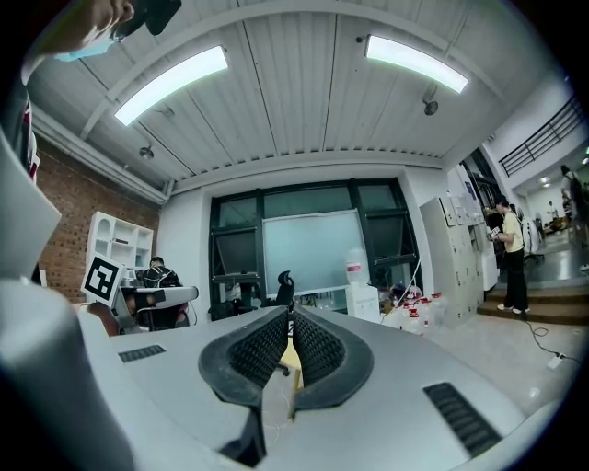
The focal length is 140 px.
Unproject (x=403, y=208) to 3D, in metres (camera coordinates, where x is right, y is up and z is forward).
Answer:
(1.982, 0.517, 2.048)

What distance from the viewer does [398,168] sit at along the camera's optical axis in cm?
192.7

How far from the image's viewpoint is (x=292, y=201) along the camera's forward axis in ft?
7.90

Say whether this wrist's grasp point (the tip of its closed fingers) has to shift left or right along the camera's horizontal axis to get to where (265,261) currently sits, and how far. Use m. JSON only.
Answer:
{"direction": "left", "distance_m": 0.400}

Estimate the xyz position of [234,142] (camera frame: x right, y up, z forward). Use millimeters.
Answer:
(-788, 1315, 1618)

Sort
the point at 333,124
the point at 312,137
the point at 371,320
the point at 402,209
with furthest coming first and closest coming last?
1. the point at 402,209
2. the point at 312,137
3. the point at 333,124
4. the point at 371,320

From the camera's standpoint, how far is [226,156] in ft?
6.09

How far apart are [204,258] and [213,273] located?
12.21 inches

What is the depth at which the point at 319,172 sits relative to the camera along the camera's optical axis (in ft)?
6.75

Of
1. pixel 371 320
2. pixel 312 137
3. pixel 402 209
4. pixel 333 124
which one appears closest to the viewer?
pixel 371 320

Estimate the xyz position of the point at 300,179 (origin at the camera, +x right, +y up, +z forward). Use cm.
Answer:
(14.9, 95.9, 220.7)

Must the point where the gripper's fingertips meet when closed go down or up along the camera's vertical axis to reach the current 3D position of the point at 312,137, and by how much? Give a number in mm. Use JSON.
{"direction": "up", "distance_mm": 1456}

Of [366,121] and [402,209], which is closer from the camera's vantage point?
[366,121]

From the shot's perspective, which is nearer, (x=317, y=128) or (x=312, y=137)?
(x=317, y=128)

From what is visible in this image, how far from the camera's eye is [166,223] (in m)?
2.07

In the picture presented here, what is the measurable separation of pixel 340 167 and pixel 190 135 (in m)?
2.19

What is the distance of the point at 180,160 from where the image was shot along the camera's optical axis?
168.0cm

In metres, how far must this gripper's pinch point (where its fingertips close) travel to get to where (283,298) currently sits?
1.52

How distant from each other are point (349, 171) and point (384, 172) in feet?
2.24

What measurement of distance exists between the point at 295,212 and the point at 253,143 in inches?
49.85

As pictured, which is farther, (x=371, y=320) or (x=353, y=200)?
(x=353, y=200)

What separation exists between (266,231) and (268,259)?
18.33 inches

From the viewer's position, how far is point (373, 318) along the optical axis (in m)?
1.28

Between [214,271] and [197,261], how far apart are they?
381 millimetres

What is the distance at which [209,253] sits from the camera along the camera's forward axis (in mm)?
2153

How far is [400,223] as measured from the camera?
2112 millimetres

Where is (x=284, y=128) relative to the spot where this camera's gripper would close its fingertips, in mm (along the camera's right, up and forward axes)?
(-79, 1458, 1412)
